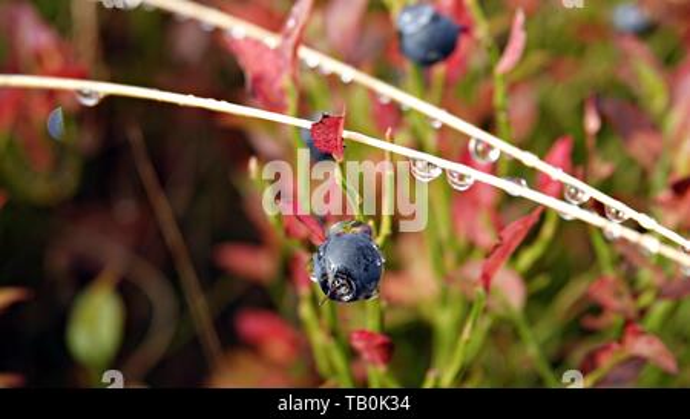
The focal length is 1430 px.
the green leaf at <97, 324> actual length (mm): 13
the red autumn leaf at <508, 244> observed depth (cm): 14
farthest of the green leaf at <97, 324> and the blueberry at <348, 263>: green leaf
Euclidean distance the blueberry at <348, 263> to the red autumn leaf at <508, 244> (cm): 2
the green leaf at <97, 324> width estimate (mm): 7
